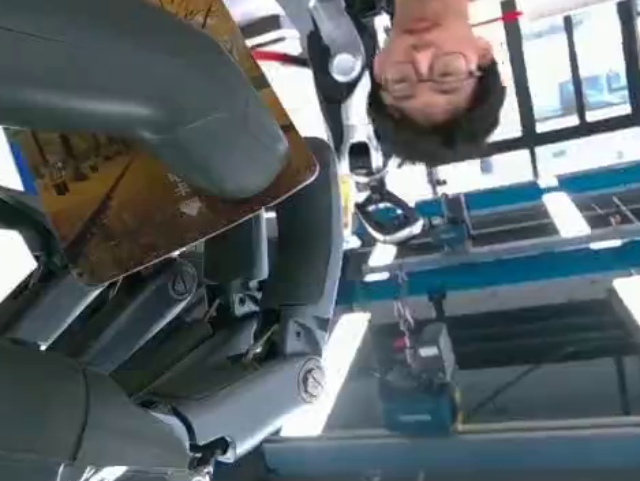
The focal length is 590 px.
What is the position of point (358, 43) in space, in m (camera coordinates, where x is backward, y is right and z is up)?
(-1.715, 0.107, 0.568)

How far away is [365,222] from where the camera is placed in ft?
6.89

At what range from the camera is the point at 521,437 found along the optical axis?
2165 mm

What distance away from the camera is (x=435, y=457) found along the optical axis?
7.420 ft

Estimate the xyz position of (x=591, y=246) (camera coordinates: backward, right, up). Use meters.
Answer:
(-3.819, 1.686, -0.039)

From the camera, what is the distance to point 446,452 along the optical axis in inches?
88.49

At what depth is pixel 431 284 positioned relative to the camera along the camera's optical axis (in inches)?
162.18

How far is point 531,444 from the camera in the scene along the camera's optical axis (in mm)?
2158

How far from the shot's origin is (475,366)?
3.26 m

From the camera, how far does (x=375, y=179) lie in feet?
6.29

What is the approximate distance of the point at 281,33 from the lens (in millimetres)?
5967
